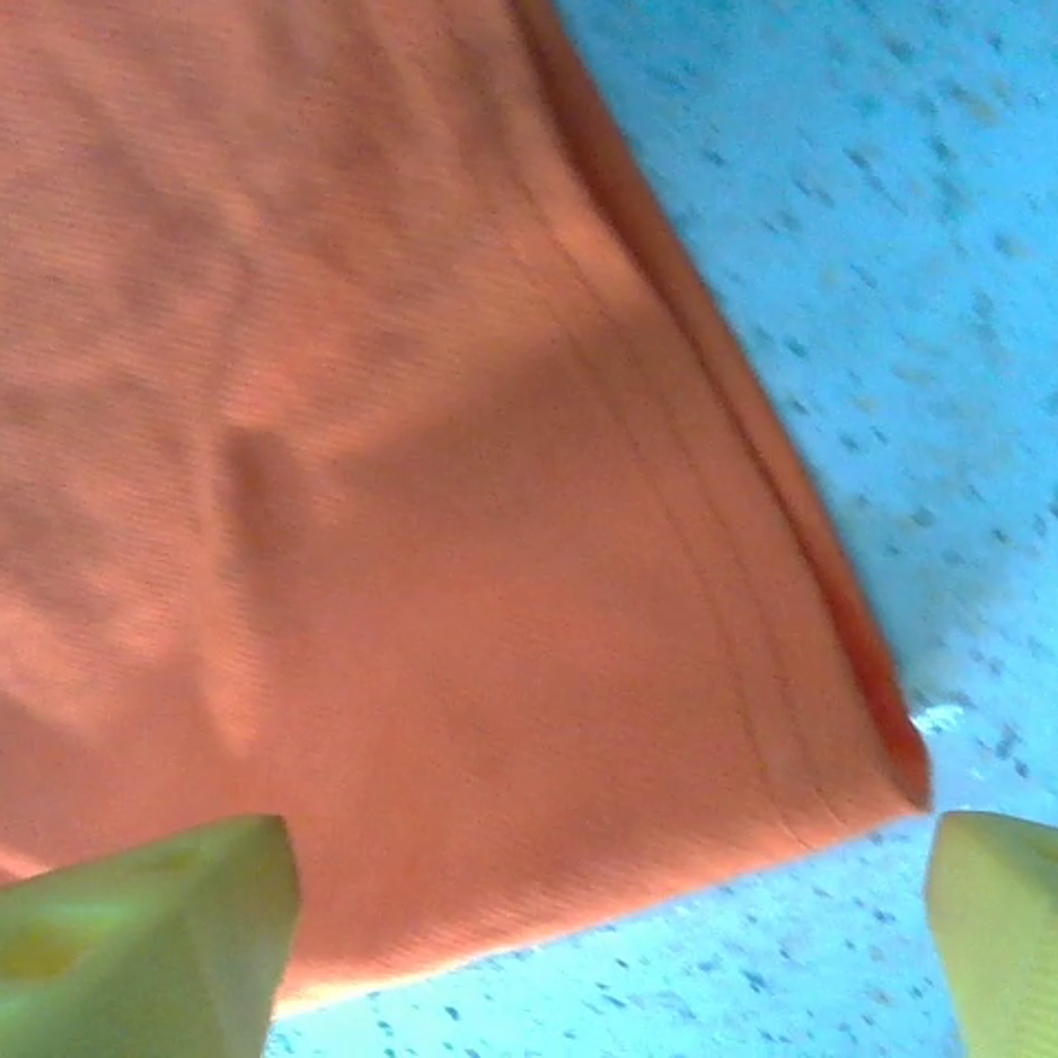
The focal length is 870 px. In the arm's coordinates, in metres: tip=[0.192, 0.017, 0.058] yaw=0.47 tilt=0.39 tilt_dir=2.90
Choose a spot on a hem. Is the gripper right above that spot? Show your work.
Hem: pixel (763, 563)
Going straight down, the gripper lands at: (690, 709)
Gap right in the image ≈ 0.010 m
Gap up in the image ≈ 0.023 m
Image right, in the arm's axes = (cos(yaw), sin(yaw)) = (cos(0.47), sin(0.47)) = (0.892, 0.453)
Image up, in the arm's axes = (-sin(yaw), cos(yaw)) = (-0.453, 0.892)
Move = gap right × image right + gap up × image up = 0.010 × (0.892, 0.453) + 0.023 × (-0.453, 0.892) = (-0.001, 0.025) m
Target = tip + move = (0.192, 0.017) + (-0.001, 0.025) = (0.191, 0.042) m
Distance to move = √((-0.001)² + 0.025²) = 0.025 m
Lined up (within 0.02 m)? 0.025 ≥ 0.02, so no
